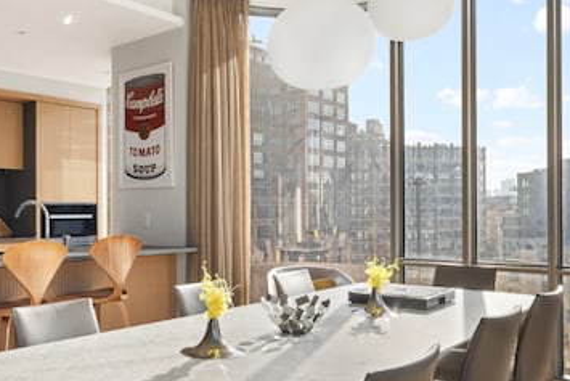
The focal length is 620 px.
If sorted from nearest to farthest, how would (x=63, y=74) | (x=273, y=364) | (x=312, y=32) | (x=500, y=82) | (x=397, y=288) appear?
1. (x=273, y=364)
2. (x=312, y=32)
3. (x=397, y=288)
4. (x=500, y=82)
5. (x=63, y=74)

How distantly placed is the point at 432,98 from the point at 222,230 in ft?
6.18

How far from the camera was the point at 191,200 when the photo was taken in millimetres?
4677

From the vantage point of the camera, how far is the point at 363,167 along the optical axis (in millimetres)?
5078

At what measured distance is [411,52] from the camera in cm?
499

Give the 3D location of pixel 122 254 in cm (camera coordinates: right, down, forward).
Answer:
(-101, 40, 372)

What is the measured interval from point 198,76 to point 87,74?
86.7 inches

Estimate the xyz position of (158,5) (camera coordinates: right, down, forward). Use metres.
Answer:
(-0.96, -1.39, 4.61)

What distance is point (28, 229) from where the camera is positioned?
260 inches

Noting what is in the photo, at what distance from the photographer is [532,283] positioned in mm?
4539

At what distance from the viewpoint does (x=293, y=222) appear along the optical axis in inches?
201

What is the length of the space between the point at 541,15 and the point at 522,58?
0.30m

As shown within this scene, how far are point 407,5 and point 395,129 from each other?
252 cm

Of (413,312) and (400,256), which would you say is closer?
(413,312)

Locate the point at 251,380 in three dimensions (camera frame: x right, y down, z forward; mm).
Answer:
(-90, 501, 1619)

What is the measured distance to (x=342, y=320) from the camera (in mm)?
2527

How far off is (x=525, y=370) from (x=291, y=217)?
2792 mm

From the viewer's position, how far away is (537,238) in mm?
4534

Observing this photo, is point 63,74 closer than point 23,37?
No

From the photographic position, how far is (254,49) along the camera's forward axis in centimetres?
509

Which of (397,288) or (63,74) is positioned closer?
(397,288)

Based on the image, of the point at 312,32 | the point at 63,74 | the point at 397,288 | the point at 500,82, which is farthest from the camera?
the point at 63,74

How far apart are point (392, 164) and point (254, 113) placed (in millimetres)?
1172
